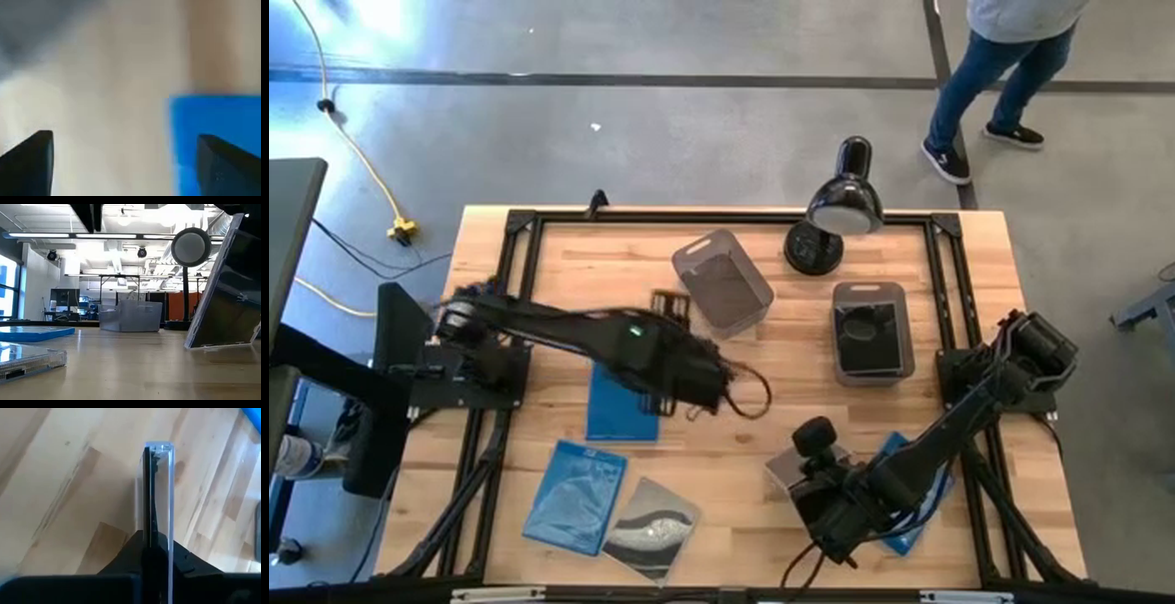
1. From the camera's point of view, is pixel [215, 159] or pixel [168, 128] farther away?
Pixel [168, 128].
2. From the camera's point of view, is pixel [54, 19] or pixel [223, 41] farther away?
Pixel [54, 19].
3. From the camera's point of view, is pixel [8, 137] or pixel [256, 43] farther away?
Pixel [8, 137].
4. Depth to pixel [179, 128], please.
0.327 metres.
